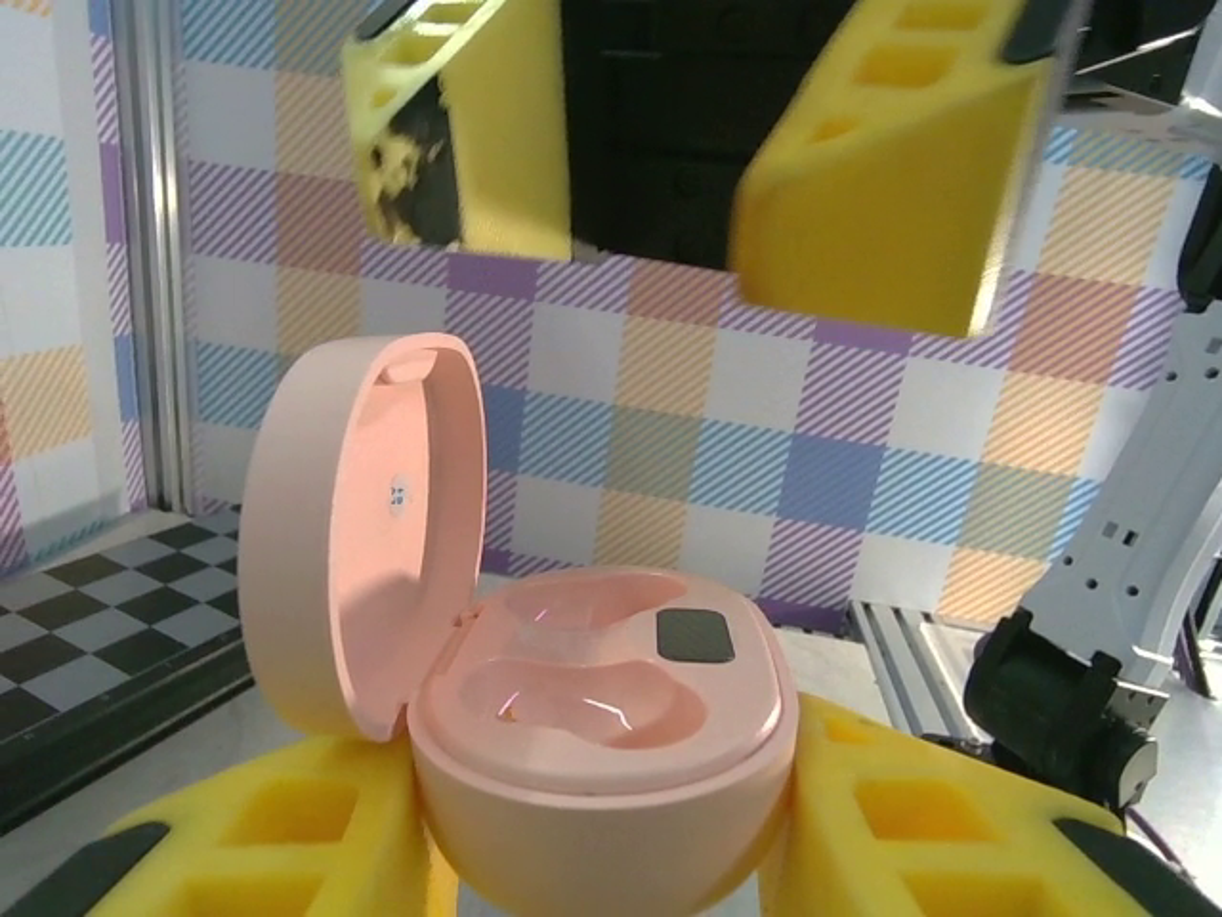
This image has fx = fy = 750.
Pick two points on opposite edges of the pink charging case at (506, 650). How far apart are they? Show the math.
Real size ≈ 5.7 cm
Edge pixels: (261, 431), (751, 869)
Apparent size = sqrt((751 - 261)^2 + (869 - 431)^2) = 657 px
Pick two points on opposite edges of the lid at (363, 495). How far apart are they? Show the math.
Real size ≈ 3.5 cm
Edge pixels: (345, 734), (375, 339)
Apparent size = sqrt((375 - 345)^2 + (734 - 339)^2) = 396 px
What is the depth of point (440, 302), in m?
0.73
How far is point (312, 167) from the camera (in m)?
0.71
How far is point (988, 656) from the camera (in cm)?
42.1
